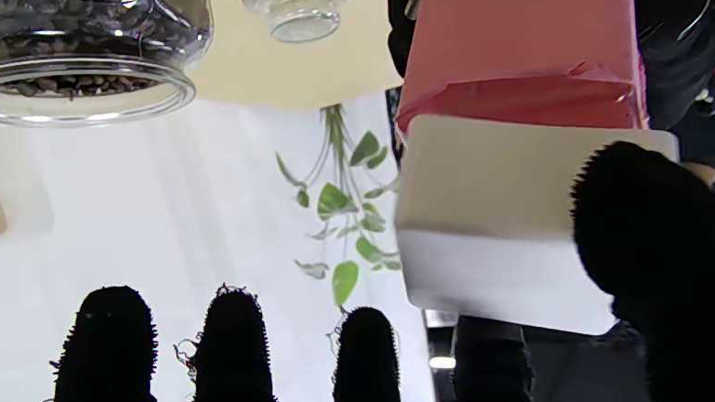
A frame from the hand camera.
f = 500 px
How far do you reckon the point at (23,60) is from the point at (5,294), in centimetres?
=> 37.6 cm
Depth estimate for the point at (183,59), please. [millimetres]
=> 226 mm
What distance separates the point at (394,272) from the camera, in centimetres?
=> 117.2 cm
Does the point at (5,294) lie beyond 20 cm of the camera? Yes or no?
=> Yes
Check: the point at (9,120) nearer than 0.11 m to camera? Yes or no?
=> No
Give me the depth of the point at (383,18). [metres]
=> 0.577 m
